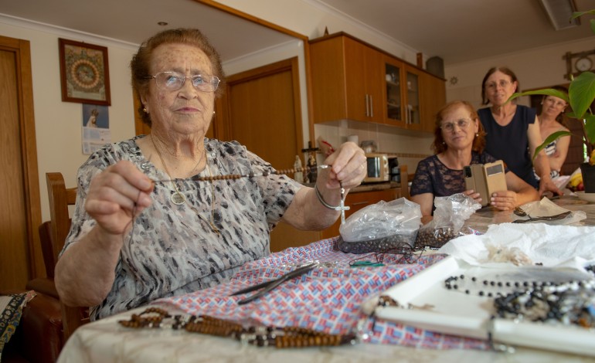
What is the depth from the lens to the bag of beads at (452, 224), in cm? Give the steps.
Edges: (462, 193), (434, 248)
True span across the line of sight ~ 17.5 cm
Apparent span = sqrt((462 - 434)**2 + (248 - 193)**2) = 62 px
Focal length ~ 440 px
Distance from the camera = focal length * true span / apparent span = 440 * 17.5 / 62 = 124.2 cm
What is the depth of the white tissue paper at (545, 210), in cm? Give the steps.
Edges: (514, 211), (585, 214)
True span across the line of sight ~ 24.4 cm
Apparent span = sqrt((585 - 514)**2 + (214 - 211)**2) = 71 px
Distance from the camera = focal length * true span / apparent span = 440 * 24.4 / 71 = 151.2 cm
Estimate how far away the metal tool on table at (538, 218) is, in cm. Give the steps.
Edges: (514, 220), (570, 214)
True span across the line of sight ~ 17.3 cm
Apparent span = sqrt((570 - 514)**2 + (220 - 214)**2) = 56 px
Distance from the camera = focal length * true span / apparent span = 440 * 17.3 / 56 = 135.9 cm
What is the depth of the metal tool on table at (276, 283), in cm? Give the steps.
Edges: (231, 295), (317, 261)
True span across the line of sight ~ 14.7 cm
Apparent span = sqrt((317 - 231)**2 + (295 - 261)**2) = 92 px
Distance from the camera = focal length * true span / apparent span = 440 * 14.7 / 92 = 70.3 cm
